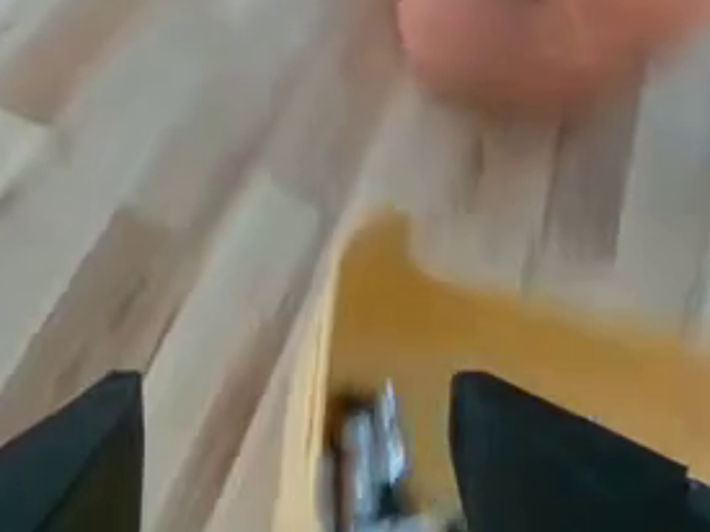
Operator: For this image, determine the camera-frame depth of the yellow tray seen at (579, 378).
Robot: 14.8 inches
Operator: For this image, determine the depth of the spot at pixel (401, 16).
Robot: 17.7 inches
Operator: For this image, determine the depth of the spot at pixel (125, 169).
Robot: 13.9 inches
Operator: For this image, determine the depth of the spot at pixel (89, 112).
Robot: 14.2 inches
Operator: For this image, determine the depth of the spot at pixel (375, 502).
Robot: 12.3 inches
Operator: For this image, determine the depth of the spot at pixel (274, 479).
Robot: 12.3 inches
